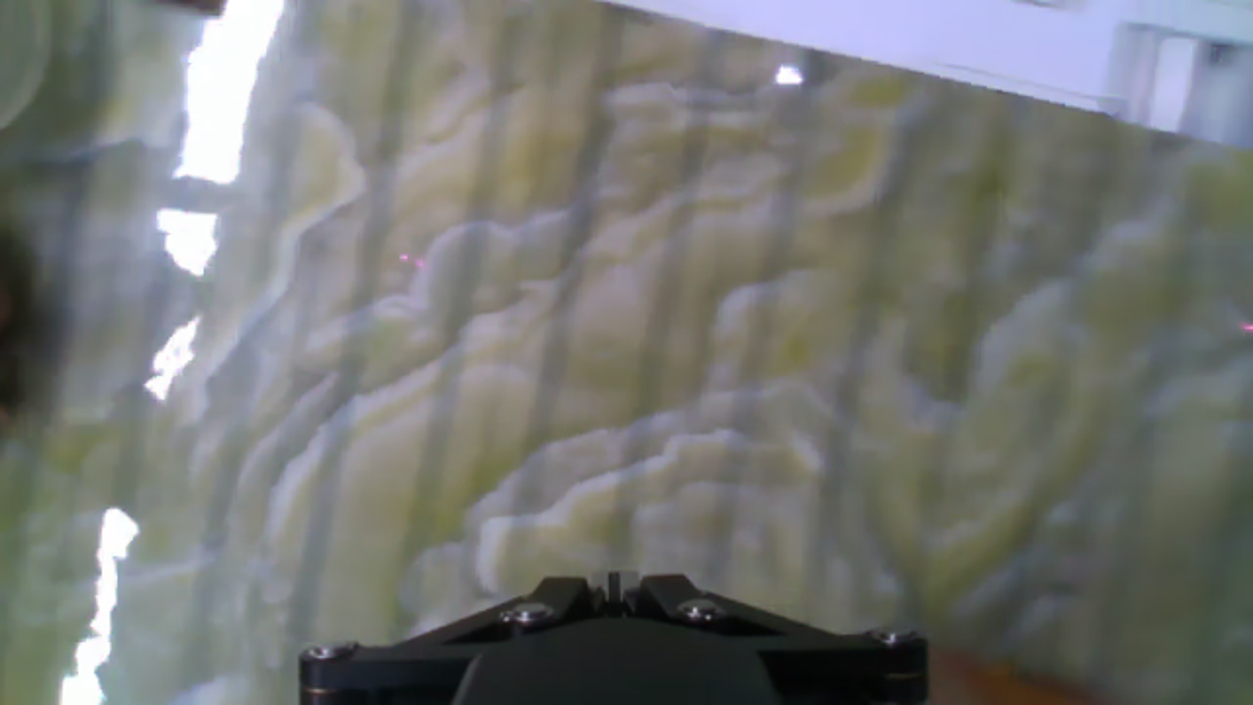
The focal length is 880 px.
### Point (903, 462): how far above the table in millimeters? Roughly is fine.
It's 0 millimetres up.

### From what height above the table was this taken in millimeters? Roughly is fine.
It's 349 millimetres up.

